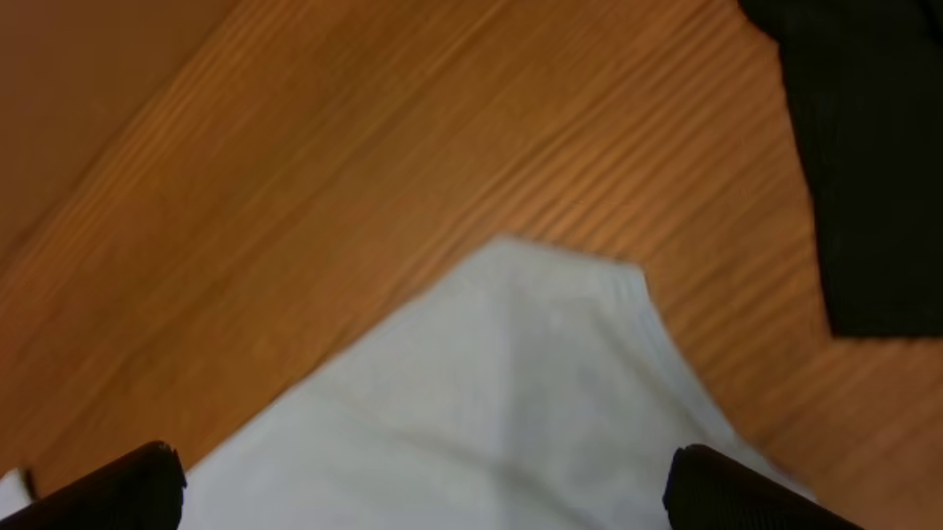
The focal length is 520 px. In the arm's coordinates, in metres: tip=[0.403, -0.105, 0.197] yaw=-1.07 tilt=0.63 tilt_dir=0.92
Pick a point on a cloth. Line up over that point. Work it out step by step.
Cloth: at (858, 40)
Where the gripper would land: (532, 393)
Offset right in the image ≈ 0.163 m
Offset up in the image ≈ 0.173 m
Image right, in the arm's axes = (cos(yaw), sin(yaw)) = (cos(-1.07), sin(-1.07)) = (0.480, -0.877)
Image up, in the arm's axes = (-sin(yaw), cos(yaw)) = (0.877, 0.480)
Move = offset right * image right + offset up * image up = 0.163 * (0.480, -0.877) + 0.173 * (0.877, 0.480) = (0.230, -0.060) m
Target = tip + move = (0.403, -0.105) + (0.230, -0.060) = (0.633, -0.165) m
Distance to move = sqrt(0.230^2 + (-0.060)^2) = 0.238 m
Lined up before the move (within 0.02 m)? 0.238 >= 0.02, so no
